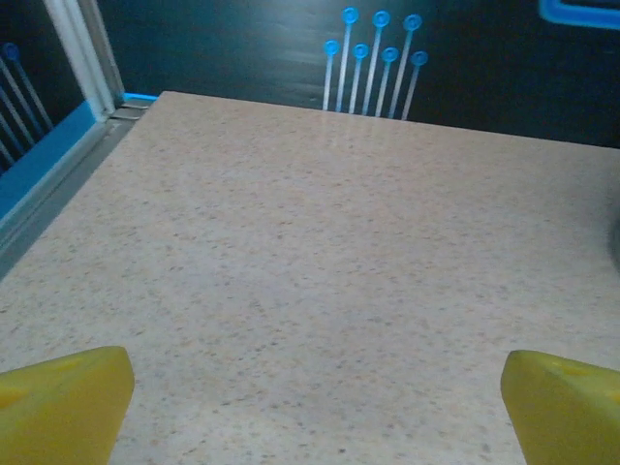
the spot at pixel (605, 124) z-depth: 19 inches
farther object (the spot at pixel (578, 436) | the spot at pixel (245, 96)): the spot at pixel (245, 96)
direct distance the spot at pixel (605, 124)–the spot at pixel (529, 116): 4 inches
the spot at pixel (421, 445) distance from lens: 10 inches
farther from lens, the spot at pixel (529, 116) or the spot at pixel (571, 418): the spot at pixel (529, 116)
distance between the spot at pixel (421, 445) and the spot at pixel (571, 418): 8 inches
